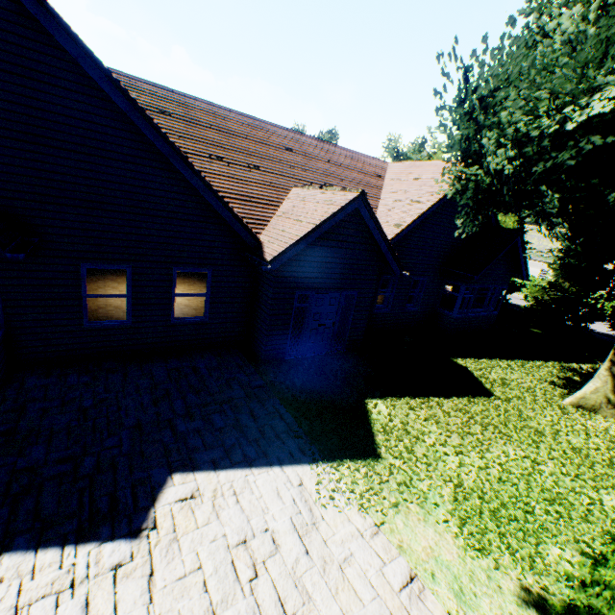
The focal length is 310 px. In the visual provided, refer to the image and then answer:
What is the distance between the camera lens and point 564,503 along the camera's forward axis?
19.8 feet

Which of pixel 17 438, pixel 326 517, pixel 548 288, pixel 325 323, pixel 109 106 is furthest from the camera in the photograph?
pixel 548 288

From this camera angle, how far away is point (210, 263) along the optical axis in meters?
8.79

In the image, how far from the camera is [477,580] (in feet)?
14.6

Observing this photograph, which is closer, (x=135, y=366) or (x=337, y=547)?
(x=337, y=547)

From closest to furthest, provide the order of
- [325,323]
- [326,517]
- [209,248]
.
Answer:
[326,517] < [209,248] < [325,323]

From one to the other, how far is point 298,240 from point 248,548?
6.35 metres

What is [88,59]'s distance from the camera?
19.1 ft

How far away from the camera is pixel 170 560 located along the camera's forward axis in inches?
159

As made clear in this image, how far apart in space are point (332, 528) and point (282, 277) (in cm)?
601

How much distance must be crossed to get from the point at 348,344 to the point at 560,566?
7.47 meters

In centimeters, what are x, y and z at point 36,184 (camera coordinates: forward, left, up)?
(632, 556, 252)

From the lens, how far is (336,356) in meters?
10.6

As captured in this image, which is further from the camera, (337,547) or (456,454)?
(456,454)

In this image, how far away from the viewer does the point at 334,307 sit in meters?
10.4

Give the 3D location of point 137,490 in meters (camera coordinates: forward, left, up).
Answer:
(4.88, 2.69, -2.90)

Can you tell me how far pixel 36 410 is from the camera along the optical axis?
6082 mm

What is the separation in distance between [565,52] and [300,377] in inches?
354

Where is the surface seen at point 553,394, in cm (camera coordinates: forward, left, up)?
(1066, -855, -302)

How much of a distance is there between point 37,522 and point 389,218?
42.2 ft

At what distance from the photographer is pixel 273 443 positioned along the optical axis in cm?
632

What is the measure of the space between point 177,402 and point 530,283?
3757cm

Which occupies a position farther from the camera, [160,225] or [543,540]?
[160,225]
